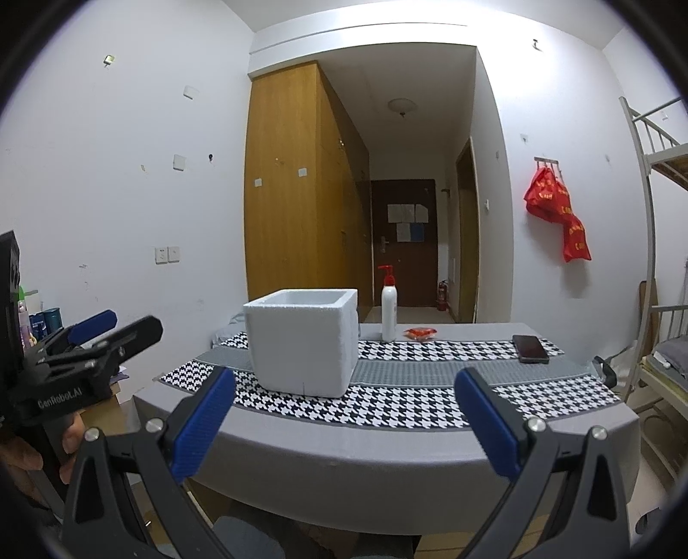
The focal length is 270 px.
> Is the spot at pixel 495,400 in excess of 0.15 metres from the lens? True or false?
False
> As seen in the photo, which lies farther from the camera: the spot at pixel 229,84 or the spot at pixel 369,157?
The spot at pixel 369,157
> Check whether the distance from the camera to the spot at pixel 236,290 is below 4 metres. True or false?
True
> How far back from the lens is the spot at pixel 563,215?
Approximately 1.12 metres
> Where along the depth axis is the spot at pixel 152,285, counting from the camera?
Approximately 1.07 metres
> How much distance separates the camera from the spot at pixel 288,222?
Approximately 1.78 metres
